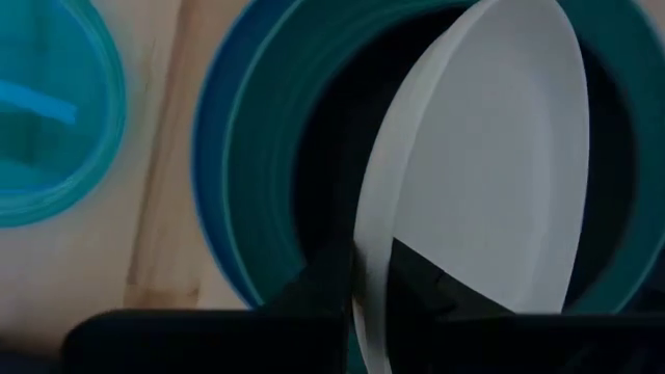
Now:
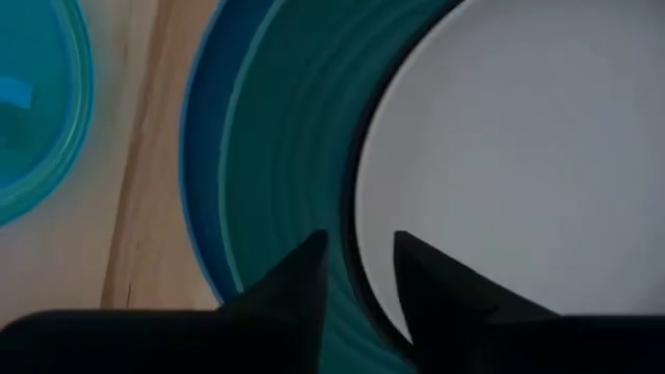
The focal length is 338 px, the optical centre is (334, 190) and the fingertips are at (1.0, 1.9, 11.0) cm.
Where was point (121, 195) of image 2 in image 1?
[143, 194]
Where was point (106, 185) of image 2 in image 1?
[132, 186]
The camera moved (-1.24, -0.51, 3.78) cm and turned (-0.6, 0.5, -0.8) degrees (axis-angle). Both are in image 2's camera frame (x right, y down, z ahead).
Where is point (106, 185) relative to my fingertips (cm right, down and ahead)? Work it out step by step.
Same point in image 1: (132, 186)
Lens distortion: small
Without the rotation = (132, 186) rotated by (0.6, -0.5, 0.8) degrees = (128, 180)
Shift in x = 128 - 106 = 22 px
Pixels from centre = 128 - 334 = -206 px
Depth = (focal length * move right - pixels from centre * move ahead) / shift = (338 * (-1.24) - (-206) * 3.78) / 22 = (-419.12 - (-778.68)) / 22 = 359.56 / 22 = 16.3 cm
Right of the camera = (x - centre x) * depth / focal length = (106 - 334) * 16.3 / 338 = -11.0 cm
Down from the camera = (y - centre y) * depth / focal length = (185 - 190) * 16.3 / 338 = -0.2 cm
Offset = (right, down, depth) - fingertips = (-11.0, -0.2, 16.3) - (1.0, 1.9, 11.0) = (-12.0, -2.1, 5.3) cm
Is that point where the fingertips would close? no
